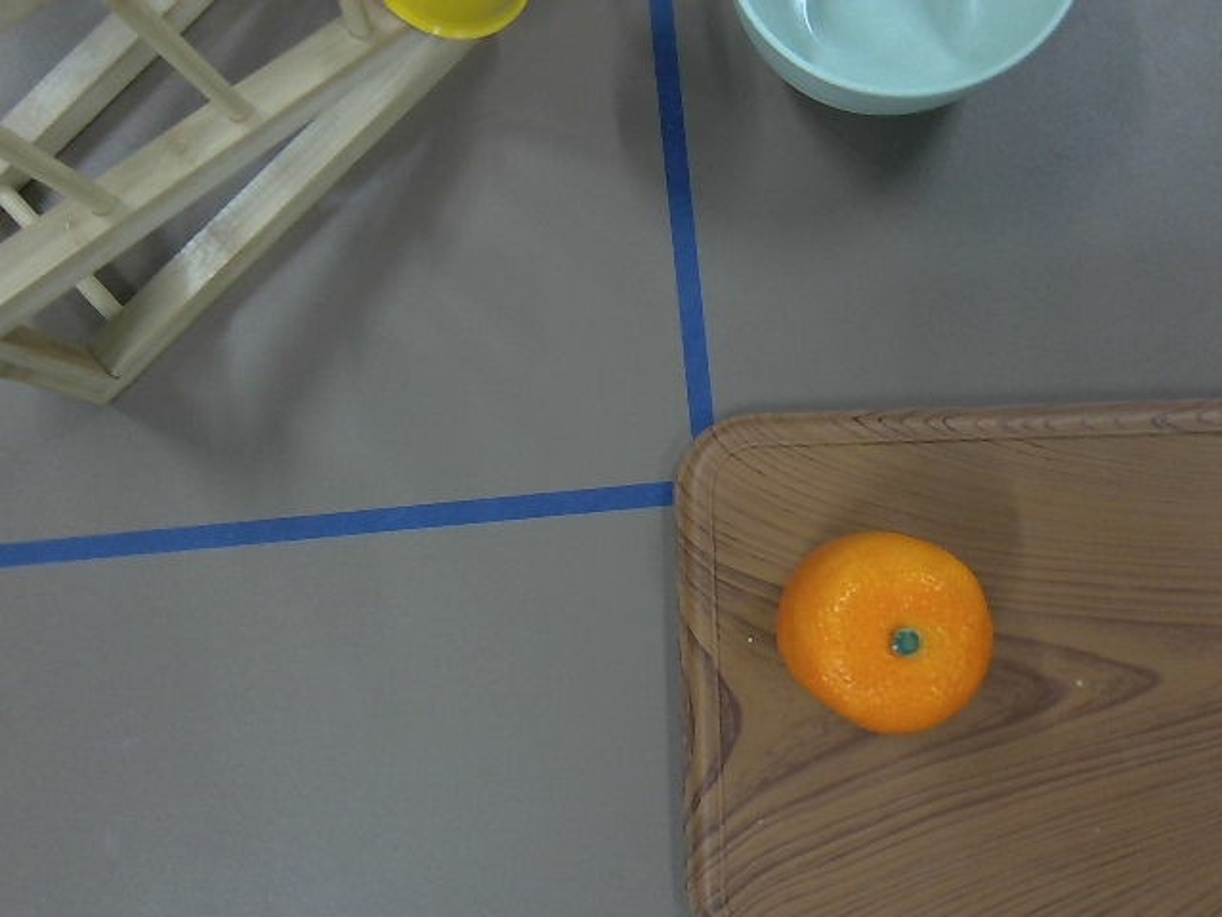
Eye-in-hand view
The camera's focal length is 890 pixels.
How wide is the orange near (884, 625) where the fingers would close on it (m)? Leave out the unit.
0.070
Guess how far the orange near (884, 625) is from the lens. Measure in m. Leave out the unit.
0.297
